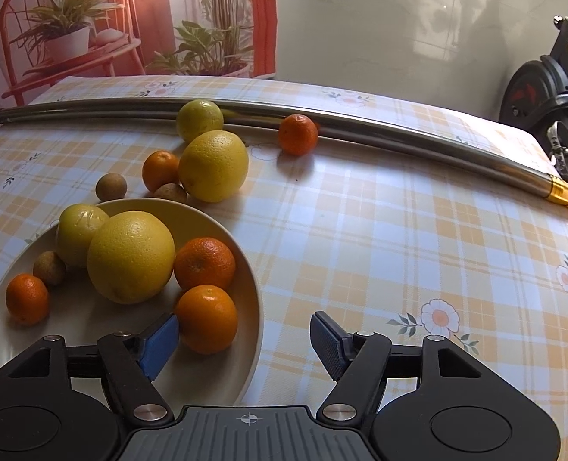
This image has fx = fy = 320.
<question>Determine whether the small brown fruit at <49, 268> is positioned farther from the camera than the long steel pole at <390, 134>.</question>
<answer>no</answer>
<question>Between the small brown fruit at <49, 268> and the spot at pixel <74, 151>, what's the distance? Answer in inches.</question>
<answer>About 8.1 in.</answer>
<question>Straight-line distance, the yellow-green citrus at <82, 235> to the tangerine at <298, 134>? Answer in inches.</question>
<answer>I get 8.0 in.</answer>
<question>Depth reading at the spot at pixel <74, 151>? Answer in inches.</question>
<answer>Depth: 12.7 in.</answer>
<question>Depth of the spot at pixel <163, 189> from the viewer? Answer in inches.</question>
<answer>I'd say 9.5 in.</answer>
